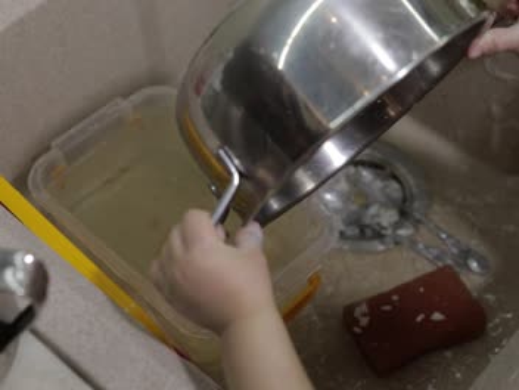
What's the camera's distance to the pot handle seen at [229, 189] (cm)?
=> 78.9 cm.
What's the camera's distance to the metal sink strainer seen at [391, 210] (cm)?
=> 111.3 cm.
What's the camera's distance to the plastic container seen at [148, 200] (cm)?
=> 102.4 cm.
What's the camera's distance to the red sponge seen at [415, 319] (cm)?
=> 100.9 cm.
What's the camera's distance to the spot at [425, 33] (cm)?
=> 77.5 cm.
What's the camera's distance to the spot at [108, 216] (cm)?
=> 100.8 cm.
